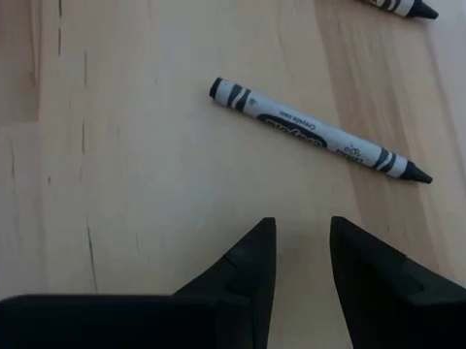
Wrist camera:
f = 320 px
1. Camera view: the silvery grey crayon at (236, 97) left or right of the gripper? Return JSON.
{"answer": "left"}
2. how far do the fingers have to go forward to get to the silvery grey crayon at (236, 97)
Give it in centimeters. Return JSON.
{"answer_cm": 2}
